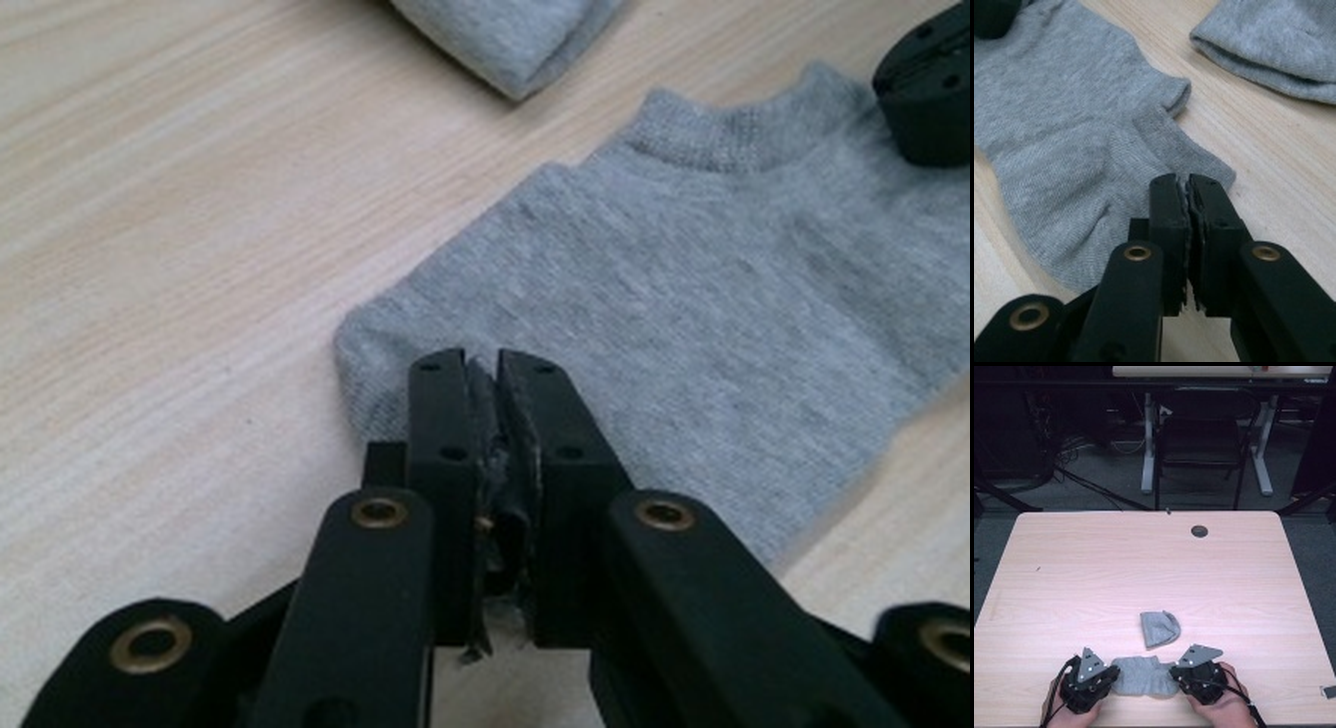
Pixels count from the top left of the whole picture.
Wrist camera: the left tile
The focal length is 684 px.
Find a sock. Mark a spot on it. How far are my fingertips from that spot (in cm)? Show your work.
Where the fingertips would meet: pixel (481, 422), depth ≈ 11.4 cm
Sock: pixel (764, 299), depth ≈ 13.2 cm
Ahead = object depth − fingertip depth = 13.2 − 11.4 = 1.8 cm
Right of the fingertips ≈ 5.6 cm
Down from the fingertips ≈ -2.2 cm
Distance = √(ahead² + right² + down²) = √(1.8² + 5.6² + (-2.2)²) = 6.3 cm
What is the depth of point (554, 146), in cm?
15.4
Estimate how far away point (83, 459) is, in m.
0.114
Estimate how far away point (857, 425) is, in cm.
11.9
